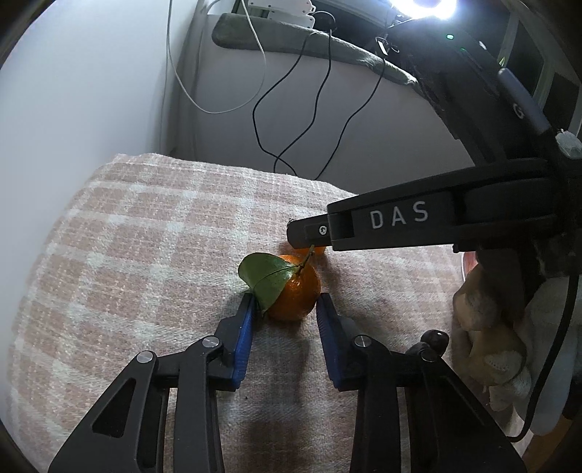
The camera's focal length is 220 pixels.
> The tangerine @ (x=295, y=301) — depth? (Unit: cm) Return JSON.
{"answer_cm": 11.3}
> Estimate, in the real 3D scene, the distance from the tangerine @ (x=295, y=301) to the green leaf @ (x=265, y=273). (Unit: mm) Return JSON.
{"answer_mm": 21}
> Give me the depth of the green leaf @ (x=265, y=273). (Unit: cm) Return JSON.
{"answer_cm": 11.2}
